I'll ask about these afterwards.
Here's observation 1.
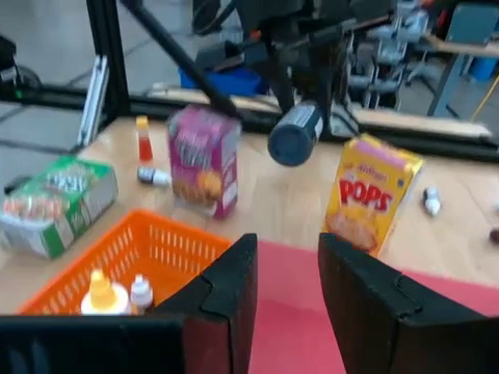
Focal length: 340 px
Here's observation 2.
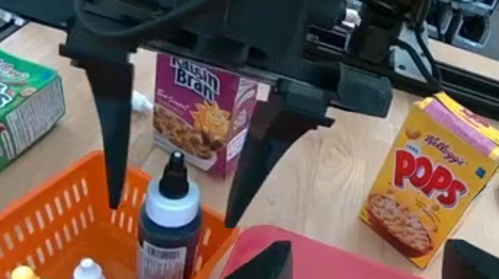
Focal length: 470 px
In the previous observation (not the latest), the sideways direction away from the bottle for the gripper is right.
